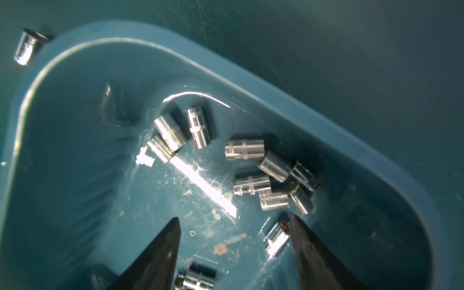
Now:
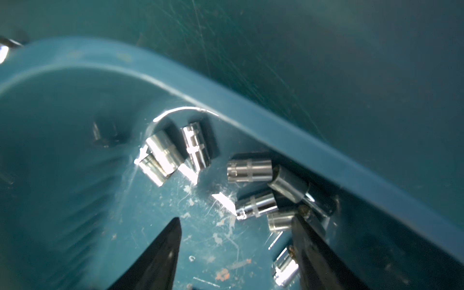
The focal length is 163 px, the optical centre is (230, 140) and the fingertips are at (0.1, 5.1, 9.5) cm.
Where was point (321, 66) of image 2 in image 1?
[308, 59]
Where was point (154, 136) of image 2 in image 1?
[161, 117]
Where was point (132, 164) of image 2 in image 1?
[140, 145]
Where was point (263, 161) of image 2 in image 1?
[256, 141]
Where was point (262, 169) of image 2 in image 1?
[256, 148]
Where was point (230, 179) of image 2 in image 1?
[228, 156]
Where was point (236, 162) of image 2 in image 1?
[233, 141]
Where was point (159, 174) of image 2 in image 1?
[164, 152]
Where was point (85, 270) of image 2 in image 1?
[94, 244]
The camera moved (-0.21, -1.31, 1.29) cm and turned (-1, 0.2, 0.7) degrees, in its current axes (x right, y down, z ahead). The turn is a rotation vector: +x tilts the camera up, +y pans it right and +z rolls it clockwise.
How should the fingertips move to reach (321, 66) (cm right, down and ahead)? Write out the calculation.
Same point in image 1: (308, 59)
Lens distortion: small
Without the rotation = (308, 59) rotated by (1, -0.2, -0.7) degrees = (307, 55)
Parallax in x = 307 - 321 = -14 px
Pixels from centre = 307 - 230 = 77 px
Depth = (focal length × move right - pixels from centre × move ahead) / parallax = (163 × (-0.21) - 77 × 1.29) / (-14) = (-34.23 - 99.33) / (-14) = -133.56 / (-14) = 9.5 cm
Right of the camera ≈ 5.3 cm
Down from the camera ≈ -4.0 cm
From the fingertips = (right, down, depth) - fingertips = (5.3, -4.0, 9.5) - (0.1, 5.1, 9.5) = (5.2, -9.1, 0.0) cm
Between the fingers? no
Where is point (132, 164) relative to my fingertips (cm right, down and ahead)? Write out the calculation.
Same point in image 1: (140, 145)
Lens distortion: small
Without the rotation = (140, 145) rotated by (1, -0.2, -0.7) degrees = (139, 143)
Parallax in y = 143 - 164 = -21 px
Pixels from centre = 143 - 140 = 3 px
Depth = (focal length × move down - pixels from centre × move ahead) / parallax = (163 × (-1.31) - 3 × 1.29) / (-21) = (-213.53 - 3.87) / (-21) = -217.4 / (-21) = 10.4 cm
Right of the camera = (x - centre x) × depth / focal length = (132 - 230) × 10.4 / 163 = -6.3 cm
Down from the camera = (y - centre y) × depth / focal length = (164 - 140) × 10.4 / 163 = 1.5 cm
From the fingertips = (right, down, depth) - fingertips = (-6.3, 1.5, 10.4) - (0.1, 5.1, 9.5) = (-6.4, -3.6, 0.9) cm
Between the fingers? no
